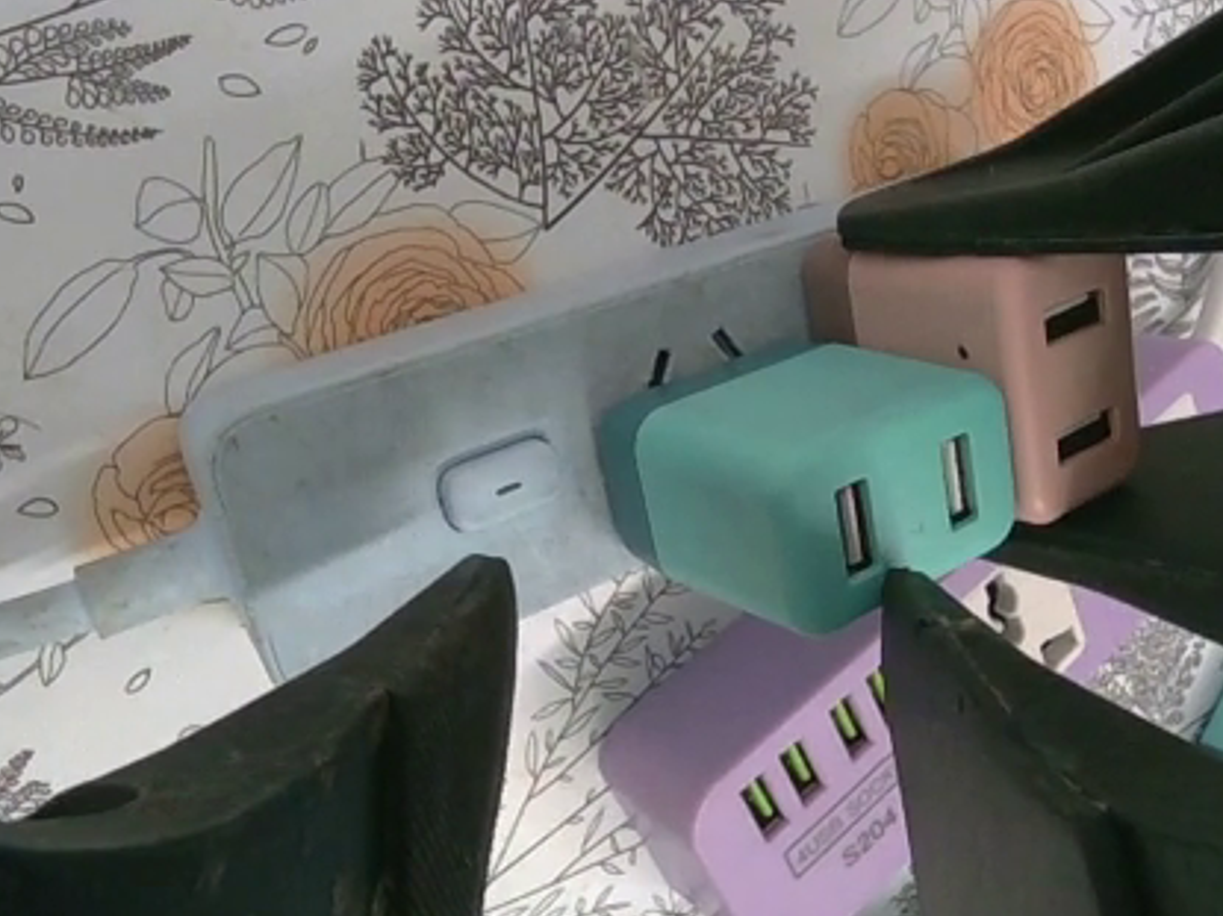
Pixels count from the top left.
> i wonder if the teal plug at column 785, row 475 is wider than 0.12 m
no
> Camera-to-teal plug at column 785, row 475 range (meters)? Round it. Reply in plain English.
Looks like 0.14 m.
